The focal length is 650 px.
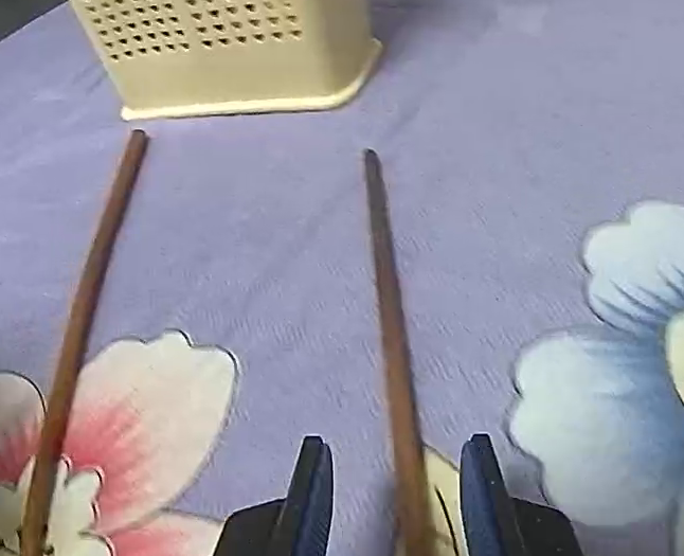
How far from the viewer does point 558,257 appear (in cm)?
19.0

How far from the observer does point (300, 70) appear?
273 mm

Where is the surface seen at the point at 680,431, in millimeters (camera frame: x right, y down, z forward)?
(83, 38, 142)

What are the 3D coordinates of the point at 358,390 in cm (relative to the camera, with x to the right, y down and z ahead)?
(0.4, 3.0, 17.5)

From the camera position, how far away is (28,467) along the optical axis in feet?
0.601

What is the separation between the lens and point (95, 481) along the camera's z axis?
17.4cm

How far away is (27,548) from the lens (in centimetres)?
16.3

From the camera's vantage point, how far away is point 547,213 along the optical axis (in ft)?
0.671

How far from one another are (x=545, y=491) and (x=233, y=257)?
0.132 metres

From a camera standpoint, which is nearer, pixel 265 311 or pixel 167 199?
pixel 265 311

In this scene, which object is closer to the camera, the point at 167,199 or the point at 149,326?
the point at 149,326

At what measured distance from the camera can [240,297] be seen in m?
0.212

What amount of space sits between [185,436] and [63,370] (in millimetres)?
62

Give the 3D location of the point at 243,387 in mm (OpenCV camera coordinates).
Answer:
(-29, 31, 186)

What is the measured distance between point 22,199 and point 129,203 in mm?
76

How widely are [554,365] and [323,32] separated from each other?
6.74 inches

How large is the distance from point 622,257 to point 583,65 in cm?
11.9

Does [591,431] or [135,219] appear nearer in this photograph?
[591,431]

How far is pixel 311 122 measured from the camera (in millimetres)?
276

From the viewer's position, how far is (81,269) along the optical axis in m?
0.245

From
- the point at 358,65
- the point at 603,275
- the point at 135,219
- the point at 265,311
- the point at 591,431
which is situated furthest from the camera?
the point at 358,65

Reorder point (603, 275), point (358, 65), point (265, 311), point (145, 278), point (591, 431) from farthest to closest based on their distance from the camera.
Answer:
point (358, 65) → point (145, 278) → point (265, 311) → point (603, 275) → point (591, 431)

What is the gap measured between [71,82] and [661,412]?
385mm
